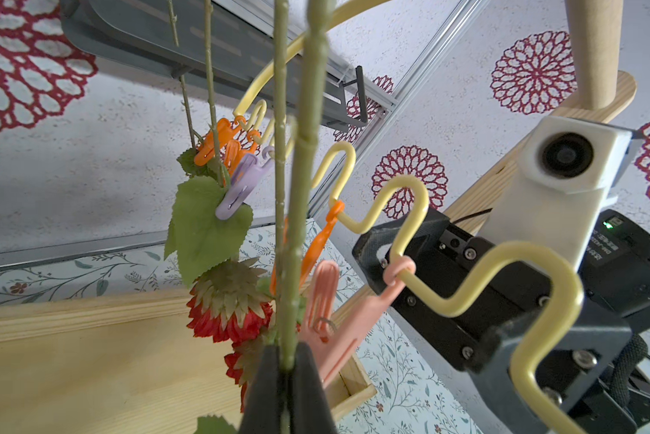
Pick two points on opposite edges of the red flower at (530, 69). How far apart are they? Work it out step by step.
Real size ≈ 16.6 cm
Edge pixels: (525, 37), (538, 113)
Size in pixels = √((538 − 525)² + (113 − 37)²) = 77 px
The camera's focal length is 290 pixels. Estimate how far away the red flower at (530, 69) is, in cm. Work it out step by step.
Depth = focal length × real size ÷ size in pixels = 290 × 16.6 ÷ 77 = 62.5 cm
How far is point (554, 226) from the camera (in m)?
0.15
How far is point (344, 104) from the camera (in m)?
0.57
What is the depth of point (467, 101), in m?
0.74
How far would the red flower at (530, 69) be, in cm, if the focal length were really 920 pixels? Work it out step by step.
Depth = focal length × real size ÷ size in pixels = 920 × 16.6 ÷ 77 = 198.3 cm
